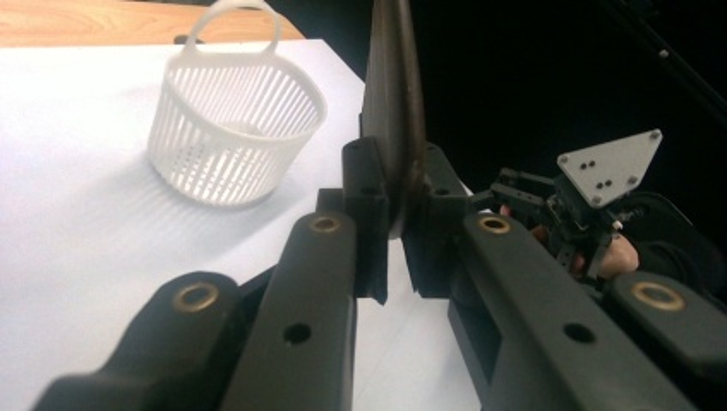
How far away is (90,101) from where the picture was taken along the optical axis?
309 mm

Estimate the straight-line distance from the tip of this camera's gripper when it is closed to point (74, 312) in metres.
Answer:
0.22

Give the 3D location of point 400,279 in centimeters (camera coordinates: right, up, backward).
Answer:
(3.9, -7.9, -39.8)

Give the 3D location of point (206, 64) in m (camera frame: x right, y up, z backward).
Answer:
(-0.122, 0.110, -0.287)

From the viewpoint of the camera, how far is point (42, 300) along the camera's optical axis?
213 mm

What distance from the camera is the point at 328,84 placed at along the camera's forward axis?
564 mm

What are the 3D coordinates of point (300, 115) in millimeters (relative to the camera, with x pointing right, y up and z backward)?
(-60, 87, -358)

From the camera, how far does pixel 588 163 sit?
0.970ft

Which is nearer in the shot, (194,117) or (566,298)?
(566,298)

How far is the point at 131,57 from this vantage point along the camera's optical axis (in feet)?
1.20

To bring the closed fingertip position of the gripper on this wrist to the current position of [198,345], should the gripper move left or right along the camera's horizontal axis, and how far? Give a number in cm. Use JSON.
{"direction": "left", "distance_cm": 2.8}

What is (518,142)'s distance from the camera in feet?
3.78

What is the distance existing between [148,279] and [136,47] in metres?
0.26

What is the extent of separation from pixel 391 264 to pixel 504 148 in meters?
0.91

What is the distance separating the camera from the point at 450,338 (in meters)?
0.39

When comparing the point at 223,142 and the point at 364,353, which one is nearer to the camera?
the point at 223,142

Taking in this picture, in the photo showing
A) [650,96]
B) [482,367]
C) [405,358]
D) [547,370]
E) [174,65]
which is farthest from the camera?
[650,96]

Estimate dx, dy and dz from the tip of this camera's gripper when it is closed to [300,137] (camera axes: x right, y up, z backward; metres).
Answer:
(-0.053, 0.048, -0.178)

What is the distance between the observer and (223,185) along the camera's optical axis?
29.3 centimetres

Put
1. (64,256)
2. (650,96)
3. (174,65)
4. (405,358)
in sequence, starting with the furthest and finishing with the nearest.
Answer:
1. (650,96)
2. (405,358)
3. (174,65)
4. (64,256)

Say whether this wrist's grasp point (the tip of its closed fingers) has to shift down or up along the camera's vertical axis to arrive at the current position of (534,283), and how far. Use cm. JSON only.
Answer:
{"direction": "down", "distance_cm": 1.8}

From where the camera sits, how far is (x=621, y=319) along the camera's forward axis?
0.06 meters

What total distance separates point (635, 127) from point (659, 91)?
10.4 centimetres

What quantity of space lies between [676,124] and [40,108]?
4.354 ft

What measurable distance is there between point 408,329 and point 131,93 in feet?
1.12

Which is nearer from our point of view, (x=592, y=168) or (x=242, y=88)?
(x=592, y=168)

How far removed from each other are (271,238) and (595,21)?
106.8 cm
